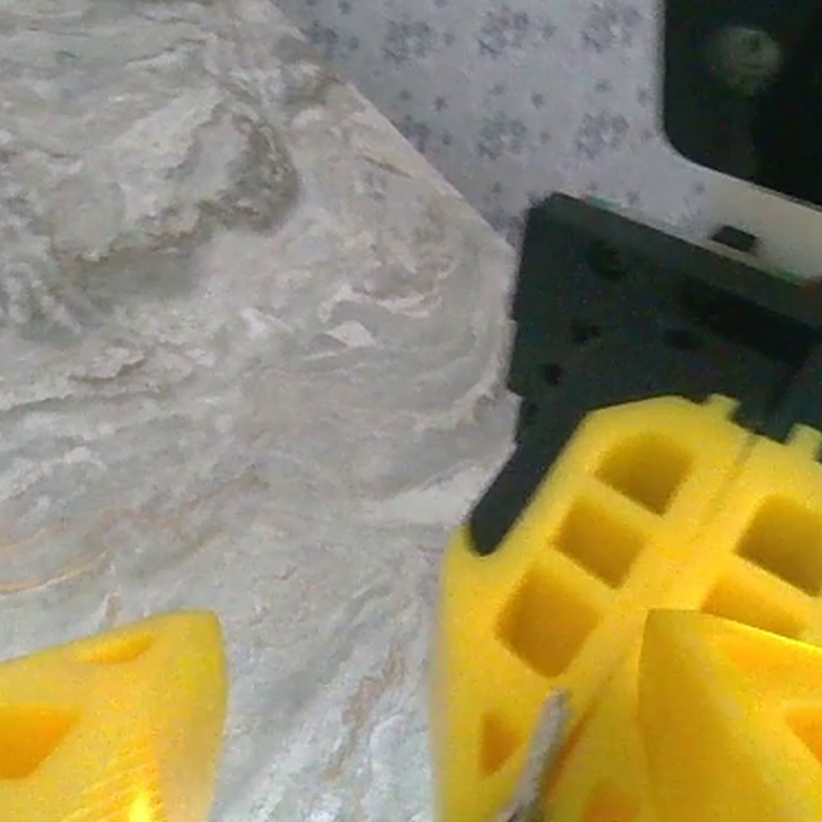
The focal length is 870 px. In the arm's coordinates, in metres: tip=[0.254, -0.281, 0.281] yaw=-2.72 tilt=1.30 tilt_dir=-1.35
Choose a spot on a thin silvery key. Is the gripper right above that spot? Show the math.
Thin silvery key: at (520, 816)
Spot straight below the gripper: below the image
Gap right in the image ≈ 0.013 m
Gap up in the image ≈ -0.013 m (as if seen from straight overhead; perspective puts the point's pixel above the landing spot)
Image right, in the arm's axes = (cos(yaw), sin(yaw)) = (cos(-2.72), sin(-2.72)) = (-0.912, -0.409)
Image up, in the arm's axes = (-sin(yaw), cos(yaw)) = (0.409, -0.912)
Move = gap right × image right + gap up × image up = 0.013 × (-0.912, -0.409) + (-0.013) × (0.409, -0.912) = (-0.017, 0.007) m
Target = tip + move = (0.254, -0.281) + (-0.017, 0.007) = (0.237, -0.274) m
Length of the move = √((-0.017)² + 0.007²) = 0.018 m
Lined up (within 0.02 m)? 0.018 < 0.02, so yes
